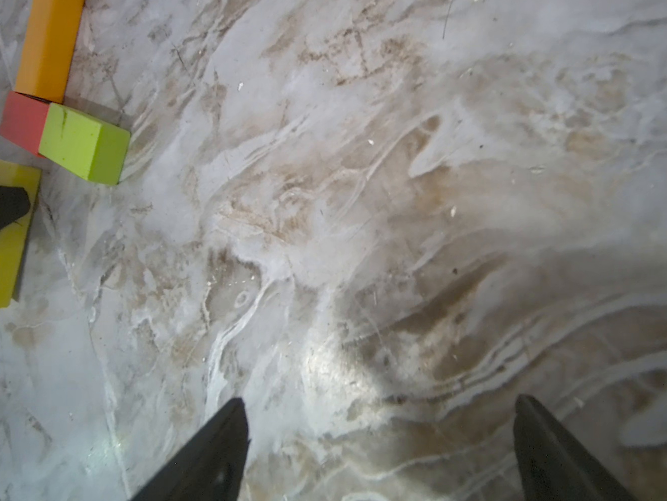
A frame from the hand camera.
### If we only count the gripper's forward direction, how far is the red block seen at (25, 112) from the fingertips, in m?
0.157 m

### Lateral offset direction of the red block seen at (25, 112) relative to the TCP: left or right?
left

